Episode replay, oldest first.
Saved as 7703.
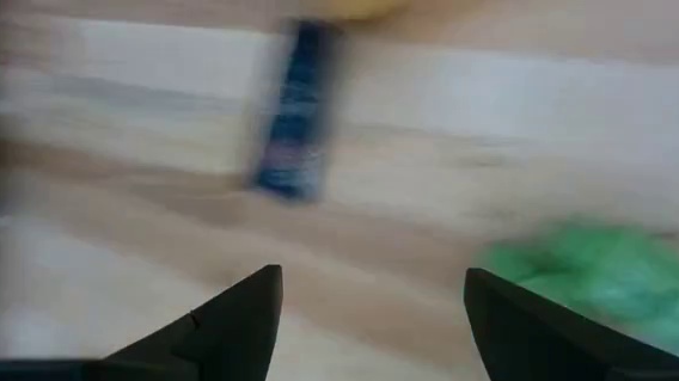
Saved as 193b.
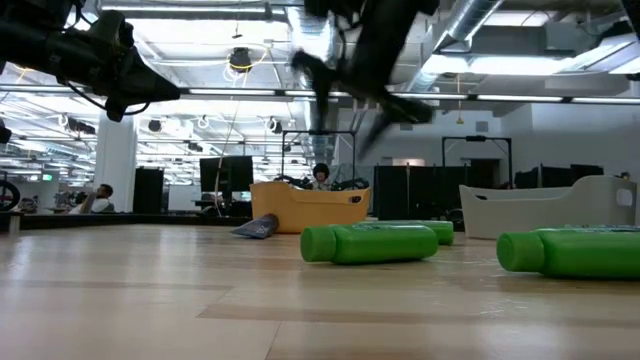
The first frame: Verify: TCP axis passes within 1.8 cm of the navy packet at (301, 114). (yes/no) No.
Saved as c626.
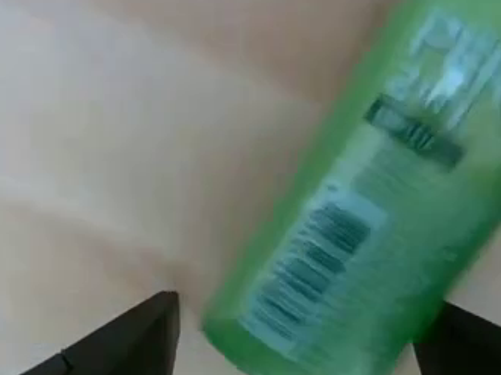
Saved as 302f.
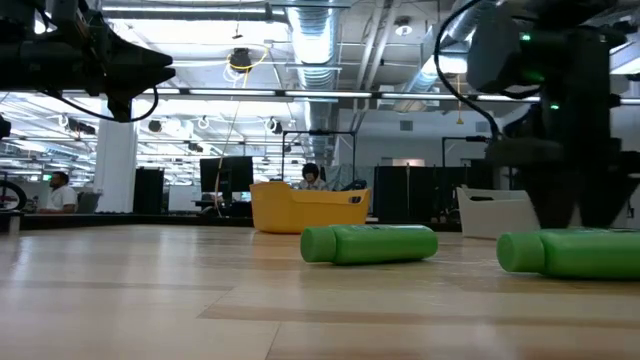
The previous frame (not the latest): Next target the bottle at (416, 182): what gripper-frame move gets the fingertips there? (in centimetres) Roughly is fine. 2 to the right / 4 up / 2 back
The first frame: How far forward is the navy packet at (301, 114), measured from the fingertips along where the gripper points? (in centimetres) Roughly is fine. 15
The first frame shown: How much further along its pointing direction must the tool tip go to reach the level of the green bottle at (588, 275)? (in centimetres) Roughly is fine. 5
